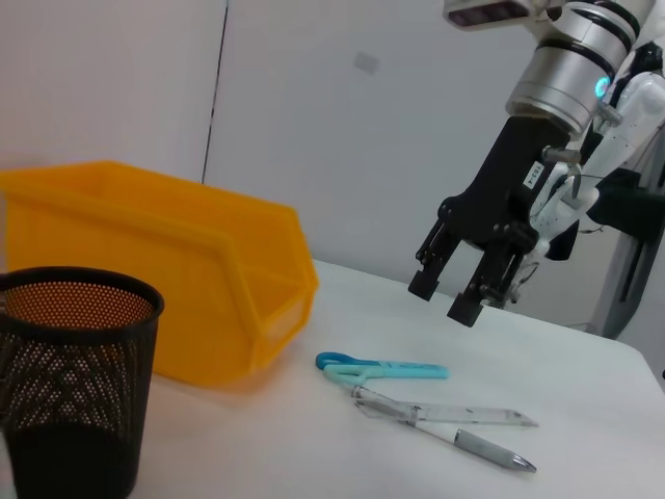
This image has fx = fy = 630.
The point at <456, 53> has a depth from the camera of 78.1 centimeters.
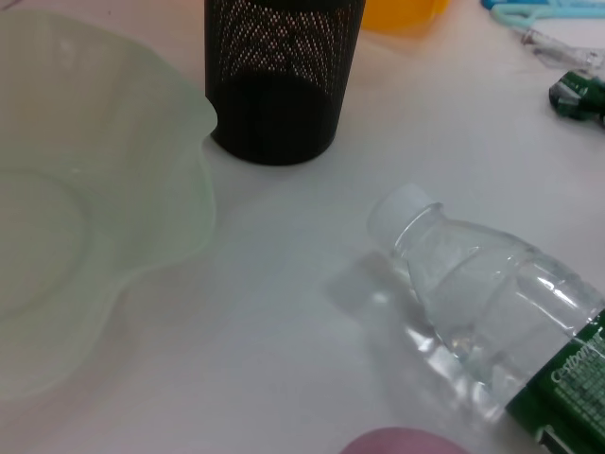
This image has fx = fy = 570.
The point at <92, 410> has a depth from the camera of 23.1 centimeters.
